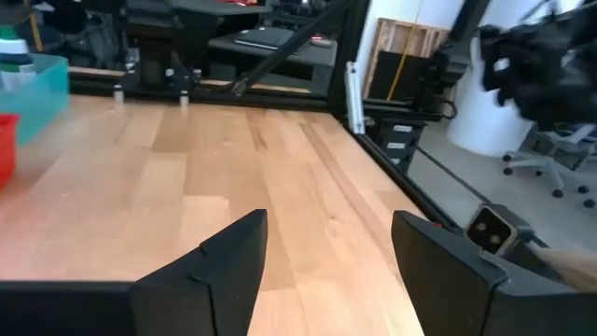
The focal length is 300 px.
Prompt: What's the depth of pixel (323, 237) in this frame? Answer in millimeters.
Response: 305

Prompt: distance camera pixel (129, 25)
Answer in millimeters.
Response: 469

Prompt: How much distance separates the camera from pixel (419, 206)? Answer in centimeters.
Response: 39.4

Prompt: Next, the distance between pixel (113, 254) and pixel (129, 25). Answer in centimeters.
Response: 39.0

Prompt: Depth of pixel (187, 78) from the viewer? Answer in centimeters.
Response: 58.9

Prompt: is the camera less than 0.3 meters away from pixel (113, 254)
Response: Yes.

